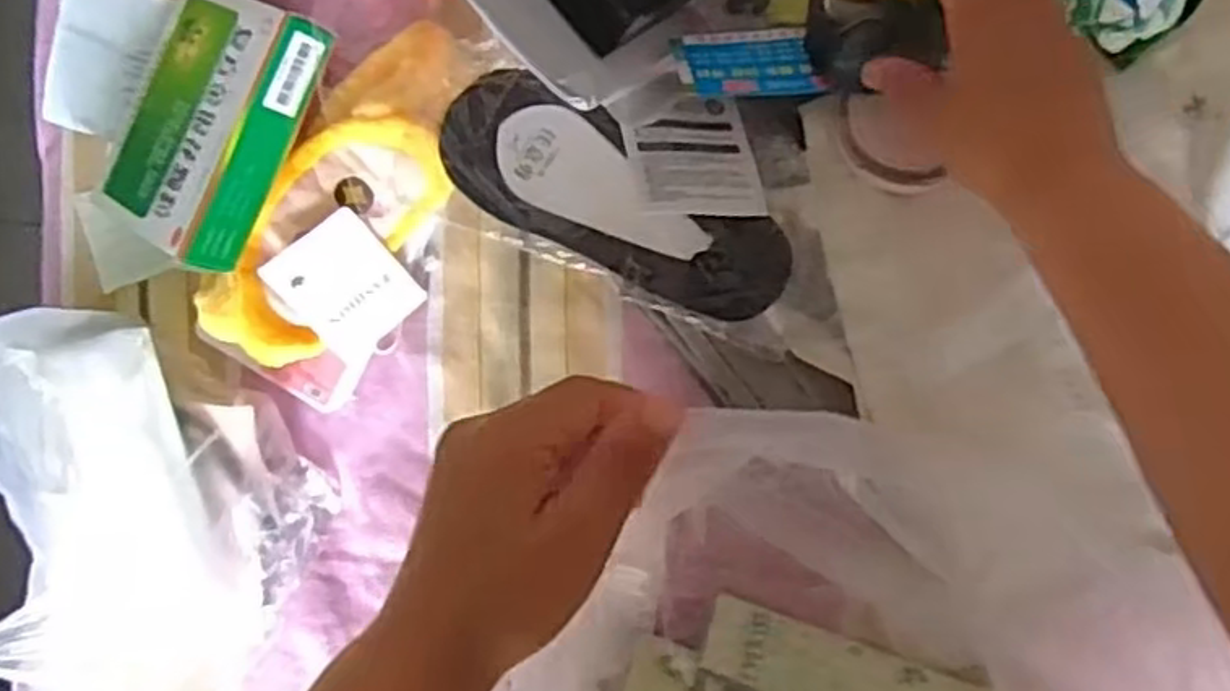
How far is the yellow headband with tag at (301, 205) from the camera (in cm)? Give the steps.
Endpoints: (415, 122), (220, 348)
True span ≈ 17.9 cm
Span in pixels = sqrt((415 - 220)^2 + (348 - 122)^2) = 298 px
Focal length ≈ 1010 px
Depth = focal length * true span / span in pixels = 1010 * 17.9 / 298 = 60.7 cm
